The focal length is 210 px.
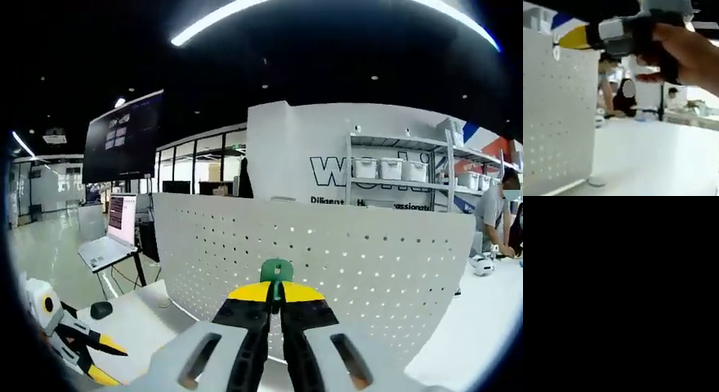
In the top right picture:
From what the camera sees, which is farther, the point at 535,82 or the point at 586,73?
the point at 586,73

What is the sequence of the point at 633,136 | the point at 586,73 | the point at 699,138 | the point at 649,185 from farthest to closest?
1. the point at 699,138
2. the point at 633,136
3. the point at 649,185
4. the point at 586,73

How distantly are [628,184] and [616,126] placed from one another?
960 millimetres

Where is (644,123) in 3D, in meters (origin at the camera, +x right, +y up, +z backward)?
(0.207, -0.211, -1.802)

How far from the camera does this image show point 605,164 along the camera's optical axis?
720mm

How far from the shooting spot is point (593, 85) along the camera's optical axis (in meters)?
0.57

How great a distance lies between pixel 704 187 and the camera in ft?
1.94

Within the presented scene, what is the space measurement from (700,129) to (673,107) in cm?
200.7

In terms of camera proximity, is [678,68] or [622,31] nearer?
[622,31]

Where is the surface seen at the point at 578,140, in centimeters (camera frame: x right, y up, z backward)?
(-10.8, -10.9, -52.2)

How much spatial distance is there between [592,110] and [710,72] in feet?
1.26

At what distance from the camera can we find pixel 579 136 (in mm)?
524

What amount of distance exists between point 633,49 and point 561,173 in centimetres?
35.7

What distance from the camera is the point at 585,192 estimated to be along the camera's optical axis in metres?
0.49

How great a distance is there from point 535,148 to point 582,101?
17.7 centimetres

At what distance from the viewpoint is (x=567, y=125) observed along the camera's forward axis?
484mm

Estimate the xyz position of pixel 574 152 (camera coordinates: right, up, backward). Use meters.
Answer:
(-0.116, -0.138, -0.512)

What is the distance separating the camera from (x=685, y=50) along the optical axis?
23.8 centimetres

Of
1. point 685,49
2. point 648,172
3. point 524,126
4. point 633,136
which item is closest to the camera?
point 685,49

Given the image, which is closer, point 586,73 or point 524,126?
point 524,126

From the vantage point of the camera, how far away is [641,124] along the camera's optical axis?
1741 millimetres

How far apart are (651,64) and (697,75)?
6.9cm

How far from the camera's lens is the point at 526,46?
37.4cm
